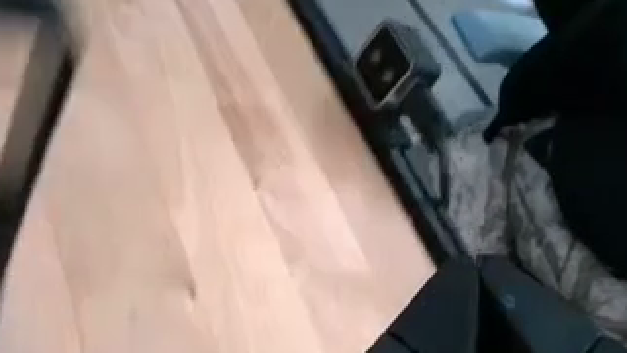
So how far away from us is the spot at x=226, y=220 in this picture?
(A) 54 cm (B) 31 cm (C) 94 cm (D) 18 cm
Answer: (B) 31 cm
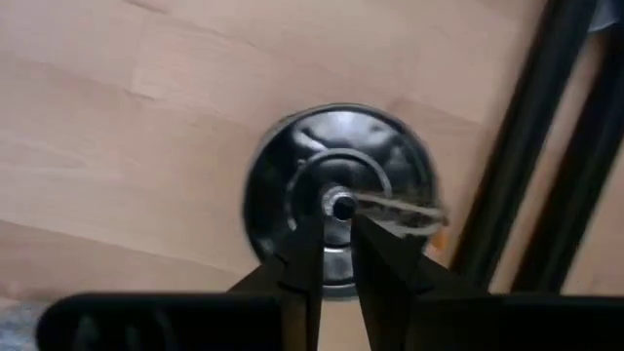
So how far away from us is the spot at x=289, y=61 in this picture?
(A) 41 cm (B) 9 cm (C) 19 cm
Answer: (C) 19 cm
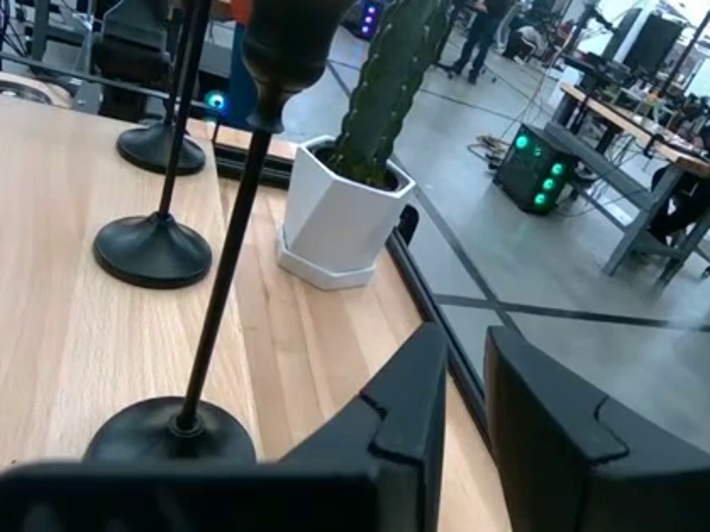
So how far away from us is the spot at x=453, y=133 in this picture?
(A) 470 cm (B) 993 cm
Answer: (A) 470 cm
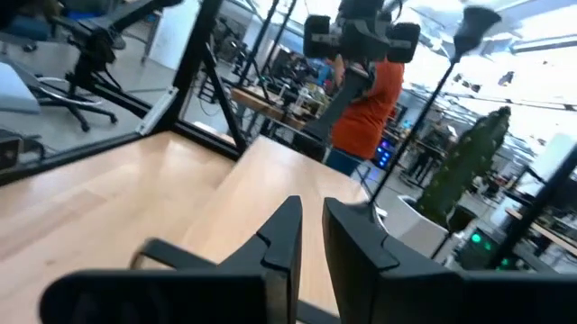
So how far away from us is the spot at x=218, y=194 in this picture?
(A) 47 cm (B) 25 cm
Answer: (B) 25 cm
